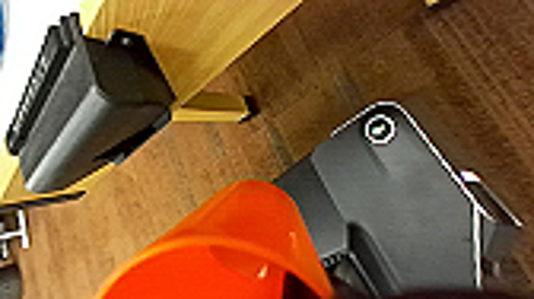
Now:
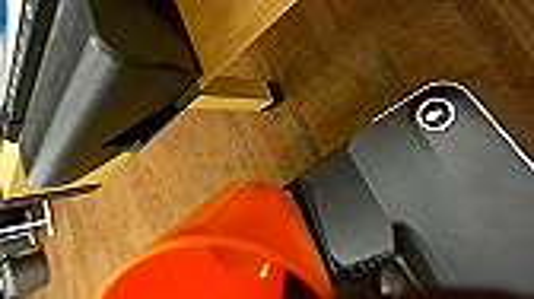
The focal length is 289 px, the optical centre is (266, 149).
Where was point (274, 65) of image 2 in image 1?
[250, 79]
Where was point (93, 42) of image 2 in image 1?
[93, 90]
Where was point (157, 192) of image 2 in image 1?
[138, 201]
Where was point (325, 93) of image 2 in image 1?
[296, 107]
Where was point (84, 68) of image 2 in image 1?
[84, 105]
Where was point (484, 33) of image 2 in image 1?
[428, 58]
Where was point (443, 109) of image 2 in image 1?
[385, 125]
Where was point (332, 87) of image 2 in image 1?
[302, 101]
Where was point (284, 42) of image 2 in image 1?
[259, 60]
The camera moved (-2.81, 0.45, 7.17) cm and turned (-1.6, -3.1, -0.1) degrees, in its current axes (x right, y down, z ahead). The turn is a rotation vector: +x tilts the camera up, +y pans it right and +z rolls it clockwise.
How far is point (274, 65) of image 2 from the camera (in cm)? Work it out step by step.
Match in image 1: (250, 79)
Lens distortion: small
With the camera's turn undone = (250, 79) rotated by (1.6, 3.1, 0.1) degrees = (266, 70)
Parallax in x = 266 - 274 = -8 px, too small to triangulate
Depth by eye ≈ 104.2 cm
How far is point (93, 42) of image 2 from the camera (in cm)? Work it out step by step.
Match in image 1: (93, 90)
Lens distortion: small
With the camera's turn undone = (93, 90) rotated by (1.6, 3.1, 0.1) degrees = (113, 83)
Parallax in y = 83 - 42 = 41 px
Pixels from centre = 83 - 149 = -66 px
Depth = (focal length * move down - pixels from centre * move ahead) / parallax = (289 * 0.45 - (-66) * 7.17) / 41 = (130.05 - (-473.22)) / 41 = 603.27 / 41 = 14.7 cm
